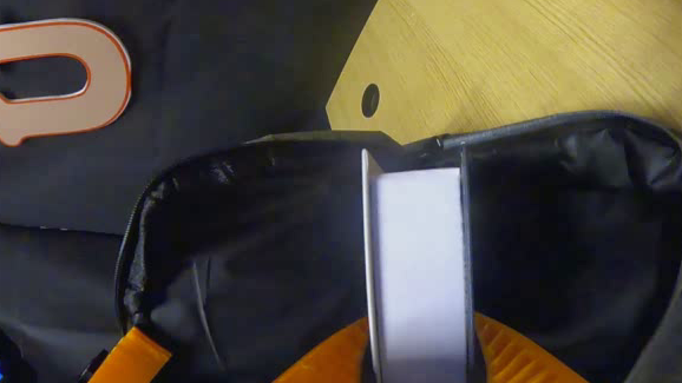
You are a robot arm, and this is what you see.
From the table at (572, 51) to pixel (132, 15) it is 52.7 centimeters.
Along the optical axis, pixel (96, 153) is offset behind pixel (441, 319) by 49.4 centimeters.
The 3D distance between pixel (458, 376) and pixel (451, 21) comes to 41.6 centimeters.
